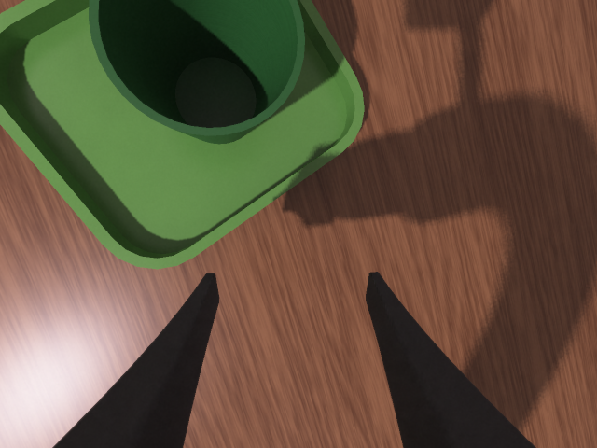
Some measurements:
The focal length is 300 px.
Which one is more distant from the lens: the cup at pixel (201, 60) or the surface at (595, 134)?
surface at (595, 134)
Depth estimate for the tray at pixel (149, 162), please. I need it in cm.
18
In the actual world, the cup at pixel (201, 60) is how far from the surface at (154, 305)? I need it in cm.
15
how far the tray at pixel (149, 162) from the surface at (236, 433)
I need it in cm.
19
